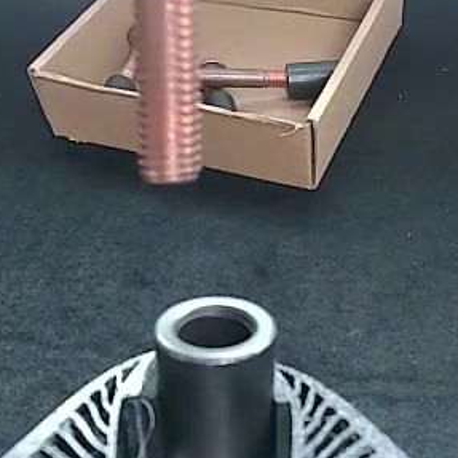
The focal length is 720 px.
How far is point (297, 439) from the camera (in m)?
0.109
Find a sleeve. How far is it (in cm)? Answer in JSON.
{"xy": [214, 430], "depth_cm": 11.6}
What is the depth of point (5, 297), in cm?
31.9
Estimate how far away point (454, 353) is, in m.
0.277
